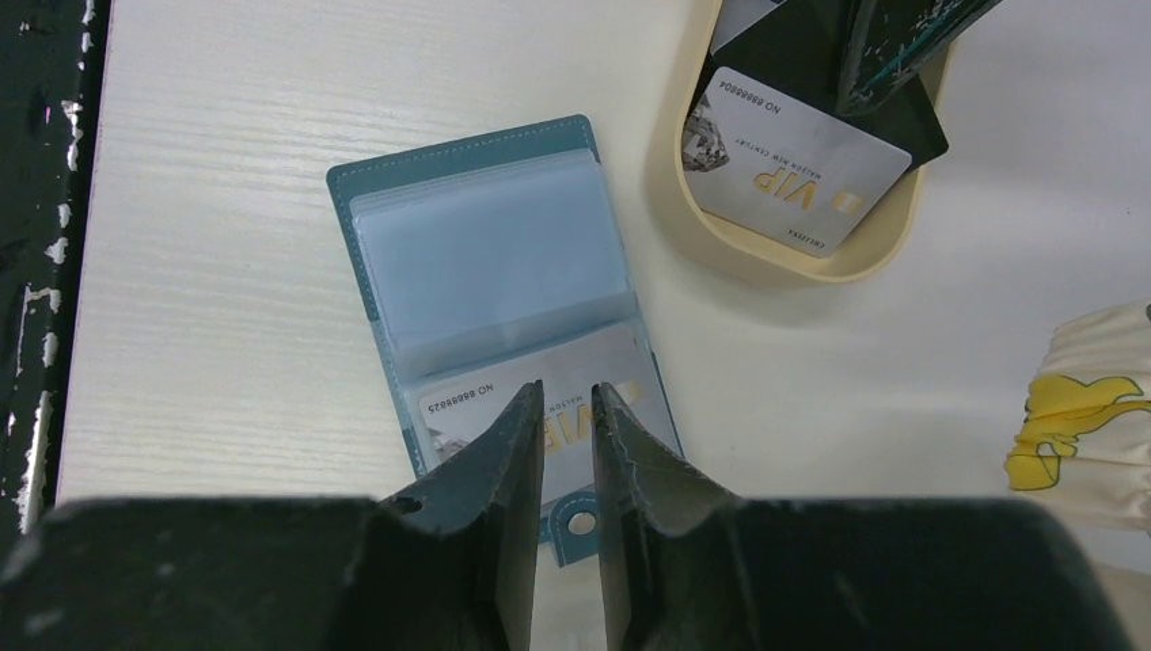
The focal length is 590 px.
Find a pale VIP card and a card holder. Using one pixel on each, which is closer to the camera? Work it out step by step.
Pale VIP card: pixel (789, 172), depth ≈ 24.6 cm
Card holder: pixel (477, 217), depth ≈ 22.0 cm
Depths: 22.0 < 24.6
Answer: card holder
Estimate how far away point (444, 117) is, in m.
0.230
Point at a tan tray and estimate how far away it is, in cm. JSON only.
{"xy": [717, 243], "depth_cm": 21.3}
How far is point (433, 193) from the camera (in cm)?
21.8
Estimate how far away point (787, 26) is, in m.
0.214
